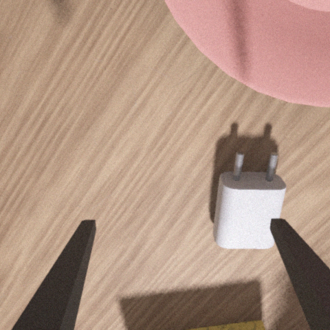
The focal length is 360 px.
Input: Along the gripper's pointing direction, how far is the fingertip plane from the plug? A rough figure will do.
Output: That'd be 5 centimetres.
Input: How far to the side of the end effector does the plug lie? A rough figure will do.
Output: Around 4 centimetres to the right.
